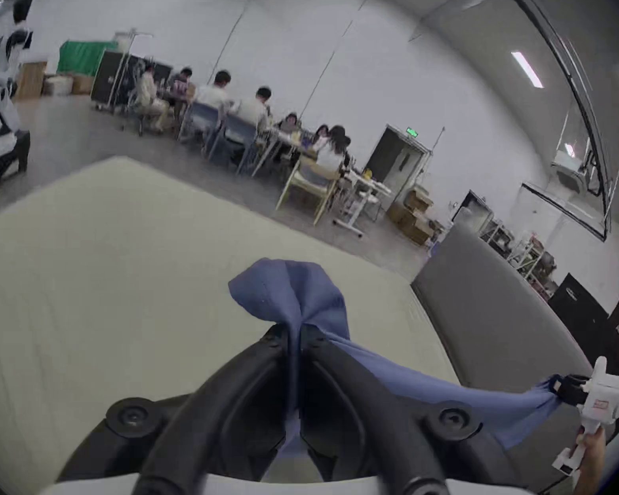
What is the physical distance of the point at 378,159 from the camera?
5.972m

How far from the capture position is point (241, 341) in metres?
0.544

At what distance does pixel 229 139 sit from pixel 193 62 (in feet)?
12.781

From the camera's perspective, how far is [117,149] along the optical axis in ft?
6.050

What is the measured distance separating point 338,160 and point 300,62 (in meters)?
3.677

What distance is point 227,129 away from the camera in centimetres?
241.2

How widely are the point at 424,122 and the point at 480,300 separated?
5.913 meters

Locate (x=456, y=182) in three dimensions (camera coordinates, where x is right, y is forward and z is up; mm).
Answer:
(4611, 5902, 1937)

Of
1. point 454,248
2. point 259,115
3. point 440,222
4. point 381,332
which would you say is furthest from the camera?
point 440,222

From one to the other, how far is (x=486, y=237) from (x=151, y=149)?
9972mm

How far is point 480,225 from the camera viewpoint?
22.983ft

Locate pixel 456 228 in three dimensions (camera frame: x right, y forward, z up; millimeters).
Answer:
(898, 1190, 102)

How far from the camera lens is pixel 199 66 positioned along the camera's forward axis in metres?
3.849

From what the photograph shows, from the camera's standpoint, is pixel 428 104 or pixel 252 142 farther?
pixel 428 104

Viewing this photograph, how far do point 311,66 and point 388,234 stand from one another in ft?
13.998

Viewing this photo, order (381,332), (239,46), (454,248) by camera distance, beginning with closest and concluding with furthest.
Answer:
(381,332) < (454,248) < (239,46)

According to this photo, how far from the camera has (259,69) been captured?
410.2 centimetres

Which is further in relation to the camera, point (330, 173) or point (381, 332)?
point (330, 173)

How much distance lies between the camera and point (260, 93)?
241.6 centimetres

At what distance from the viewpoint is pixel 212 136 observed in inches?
108.08

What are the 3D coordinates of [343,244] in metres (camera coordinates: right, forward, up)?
(0.428, 2.776, 0.037)

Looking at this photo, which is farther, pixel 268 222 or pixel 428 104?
pixel 428 104

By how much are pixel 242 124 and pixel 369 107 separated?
387.8 centimetres
